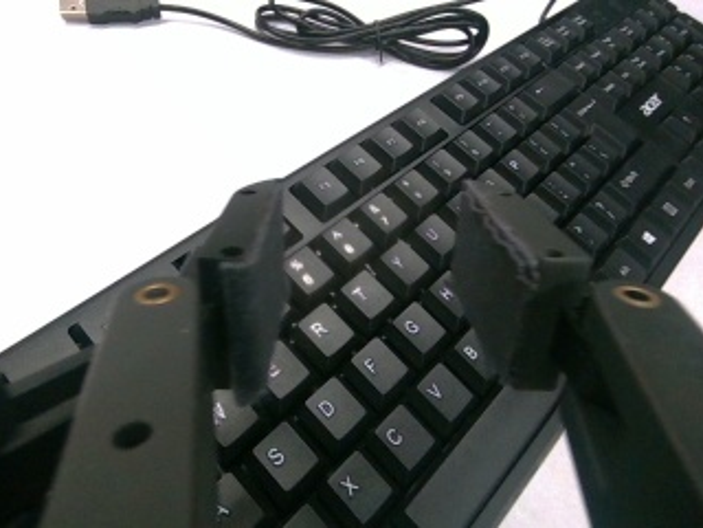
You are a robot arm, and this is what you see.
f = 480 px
Estimate the distance that separates the letter keys at column 356, row 302 and pixel column 207, row 210.

About 7.4 centimetres.

Any idea how far pixel column 34, row 471 is from pixel column 618, row 56?

About 30.9 centimetres.

Now find how far pixel column 108, row 240 is from pixel column 372, row 480.

About 12.2 centimetres.

i need the depth for the letter keys at column 356, row 302

About 15.3 centimetres.

What depth would a depth sensor at the camera report for pixel column 108, row 240?

About 16.9 centimetres.

How far does the camera sit from pixel column 159, row 95?

About 21.2 centimetres.

I want the one farther from the camera, pixel column 372, row 480 or pixel column 207, row 210.

Pixel column 207, row 210.

